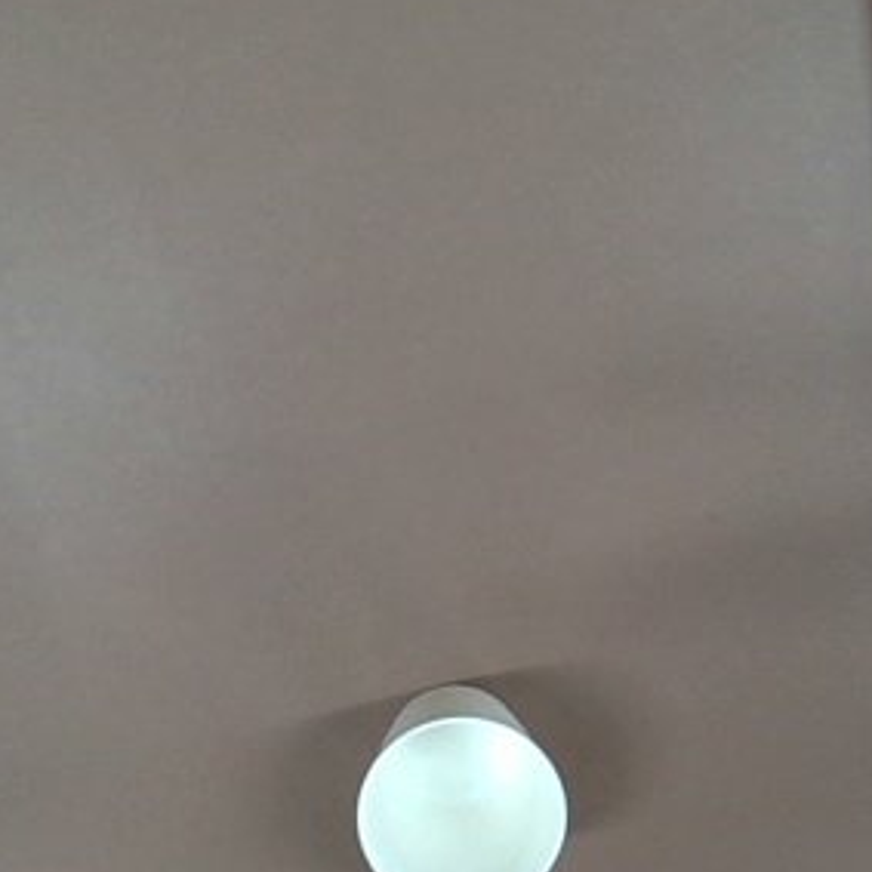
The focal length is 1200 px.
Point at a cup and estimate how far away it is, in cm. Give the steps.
Position in the image: (463, 814)
Edge pixels: (377, 760), (557, 855)
Apparent size = √((557 − 377)² + (855 − 760)²) = 204 px
Physical size ≈ 7.5 cm
Distance from the camera = focal length × physical size / apparent size = 1200 × 7.5 / 204 = 44.1 cm
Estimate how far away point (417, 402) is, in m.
0.497
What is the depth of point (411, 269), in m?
0.488
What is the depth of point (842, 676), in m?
0.517
